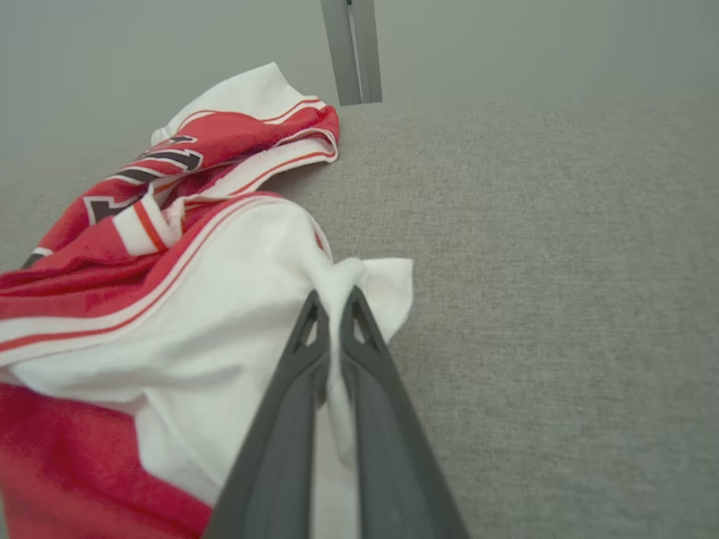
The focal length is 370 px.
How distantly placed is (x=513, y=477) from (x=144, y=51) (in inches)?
31.95

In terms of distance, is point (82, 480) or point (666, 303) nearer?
point (82, 480)

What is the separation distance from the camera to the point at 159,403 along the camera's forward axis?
0.095 meters

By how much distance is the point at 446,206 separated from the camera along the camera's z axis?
8.21 inches

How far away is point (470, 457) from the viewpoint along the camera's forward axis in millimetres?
125

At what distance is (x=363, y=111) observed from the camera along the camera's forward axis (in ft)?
1.085

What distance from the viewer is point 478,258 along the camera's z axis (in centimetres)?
18.0

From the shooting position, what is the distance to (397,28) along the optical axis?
21.91 inches

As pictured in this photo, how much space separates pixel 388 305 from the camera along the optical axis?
0.114 metres

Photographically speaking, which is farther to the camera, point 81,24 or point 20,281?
point 81,24

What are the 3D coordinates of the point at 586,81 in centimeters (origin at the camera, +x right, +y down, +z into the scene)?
(34.0, -28.2, 57.6)

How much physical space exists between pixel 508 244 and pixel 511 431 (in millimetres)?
89

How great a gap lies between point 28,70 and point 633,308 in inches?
40.48

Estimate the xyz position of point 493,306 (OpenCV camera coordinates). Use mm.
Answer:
(56, 16, 162)

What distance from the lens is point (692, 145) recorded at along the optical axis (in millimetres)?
226

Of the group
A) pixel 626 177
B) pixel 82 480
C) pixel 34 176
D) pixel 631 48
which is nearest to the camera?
pixel 82 480

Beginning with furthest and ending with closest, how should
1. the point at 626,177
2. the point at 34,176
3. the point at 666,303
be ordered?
1. the point at 34,176
2. the point at 626,177
3. the point at 666,303

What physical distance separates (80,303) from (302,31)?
0.612 meters

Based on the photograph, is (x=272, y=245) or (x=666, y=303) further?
(x=666, y=303)

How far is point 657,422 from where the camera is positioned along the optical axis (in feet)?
0.414

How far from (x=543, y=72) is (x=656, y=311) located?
1.811 feet

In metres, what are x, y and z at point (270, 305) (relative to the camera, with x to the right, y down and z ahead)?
(-0.025, 0.010, 0.103)

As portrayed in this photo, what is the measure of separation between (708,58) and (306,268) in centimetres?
72.2
